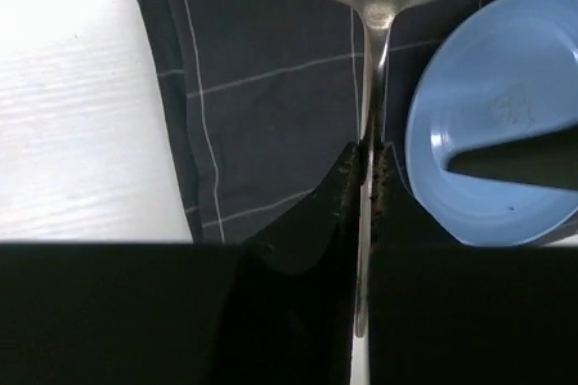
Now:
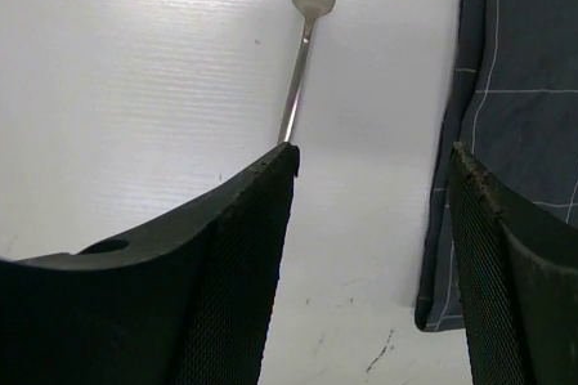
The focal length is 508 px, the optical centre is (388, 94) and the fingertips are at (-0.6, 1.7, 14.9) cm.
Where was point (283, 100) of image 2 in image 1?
out of view
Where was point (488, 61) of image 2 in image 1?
[189, 57]
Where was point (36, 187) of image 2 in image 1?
out of view
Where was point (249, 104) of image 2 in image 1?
out of view
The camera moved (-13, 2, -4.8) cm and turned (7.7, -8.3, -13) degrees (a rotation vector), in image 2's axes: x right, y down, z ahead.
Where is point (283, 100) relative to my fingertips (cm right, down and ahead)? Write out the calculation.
Match in image 1: out of view, so can't triangulate
Estimated depth ≈ 32.8 cm
Right of the camera = (x - centre x) · depth / focal length = (283 - 388) · 32.8 / 508 = -6.8 cm
Down from the camera = (y - centre y) · depth / focal length = (100 - 94) · 32.8 / 508 = 0.4 cm
From the fingertips = (right, down, depth) - fingertips = (-6.8, 0.4, 32.8) - (-0.6, 1.7, 14.9) = (-6.2, -1.3, 17.9) cm
Between the fingers? no
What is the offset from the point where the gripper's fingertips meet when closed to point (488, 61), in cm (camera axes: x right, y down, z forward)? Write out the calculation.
Match in image 1: (189, 57)
Lens distortion: small
Without the rotation = (189, 57) rotated by (-7.7, 8.3, 13) degrees = (275, 91)
Disparity in x = 275 - 488 = -213 px
Pixels from centre = 275 - 388 = -113 px
Depth = (focal length · move right - pixels from centre · move ahead) / disparity = (508 · (-13) - (-113) · (-4.8)) / (-213) = (-6604 - 542.4) / (-213) = -7146.4 / (-213) = 33.6 cm
Right of the camera = (x - centre x) · depth / focal length = (488 - 388) · 33.6 / 508 = 6.6 cm
Down from the camera = (y - centre y) · depth / focal length = (61 - 94) · 33.6 / 508 = -2.2 cm
From the fingertips = (right, down, depth) - fingertips = (6.6, -2.2, 33.6) - (-0.6, 1.7, 14.9) = (7.2, -3.9, 18.7) cm
Between the fingers? no
